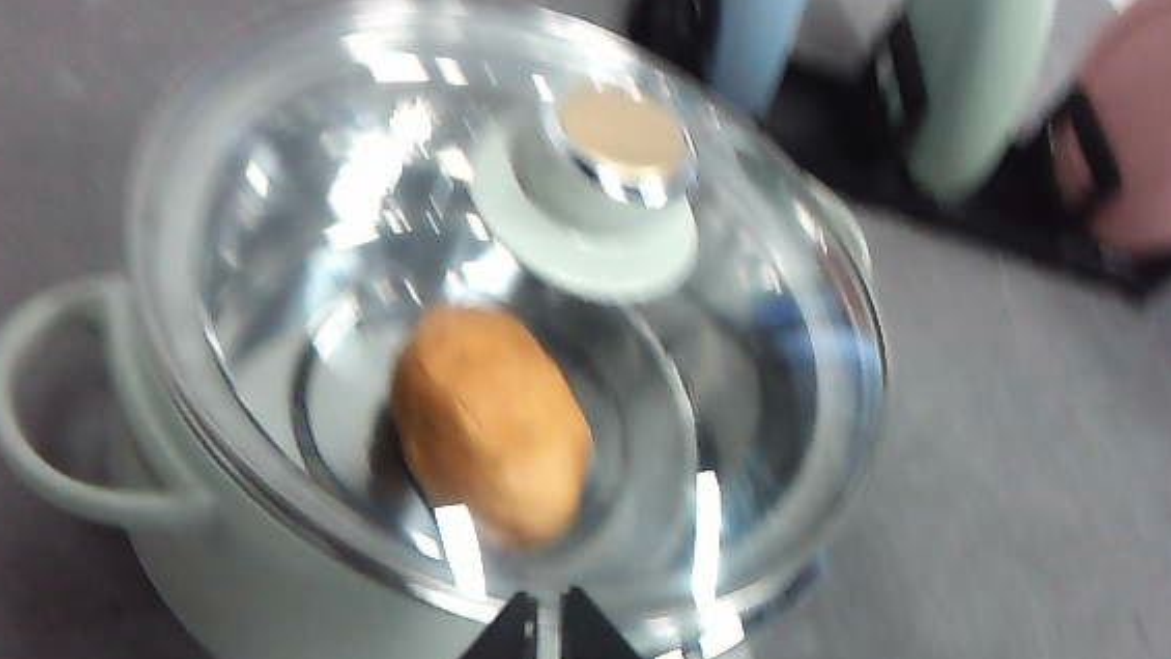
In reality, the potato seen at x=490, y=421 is 60 mm wide.
